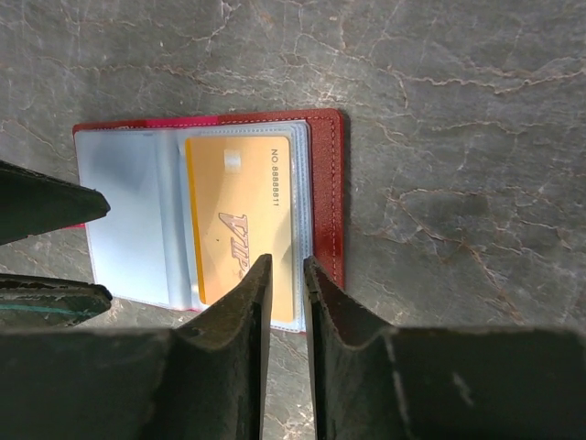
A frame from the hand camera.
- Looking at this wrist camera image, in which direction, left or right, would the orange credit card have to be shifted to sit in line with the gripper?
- Right.
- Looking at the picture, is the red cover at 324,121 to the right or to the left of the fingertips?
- Right.
